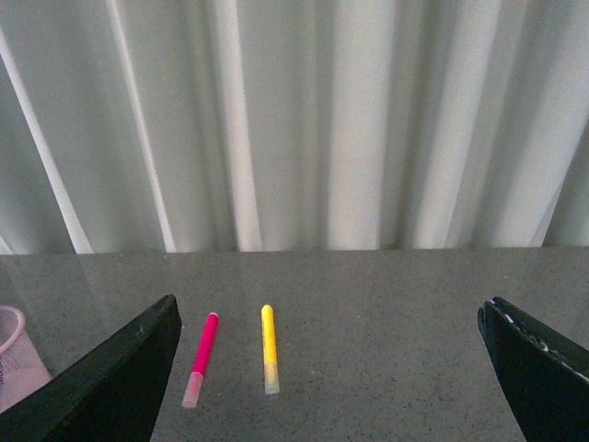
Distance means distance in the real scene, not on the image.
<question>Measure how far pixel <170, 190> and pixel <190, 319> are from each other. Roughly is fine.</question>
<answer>Approx. 21 cm</answer>
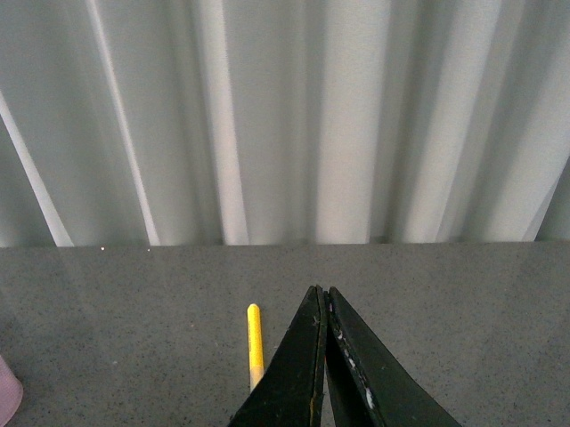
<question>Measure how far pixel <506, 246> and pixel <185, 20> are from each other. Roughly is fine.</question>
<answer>Approx. 61 cm</answer>
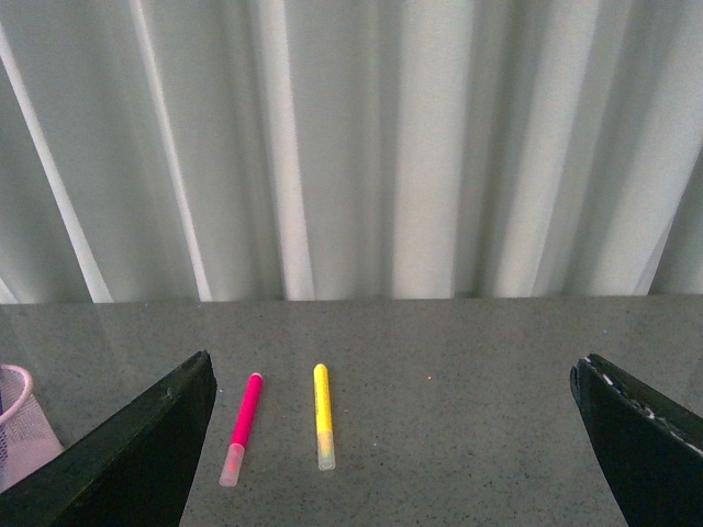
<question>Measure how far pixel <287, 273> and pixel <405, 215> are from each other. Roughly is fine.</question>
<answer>Approx. 19 cm</answer>
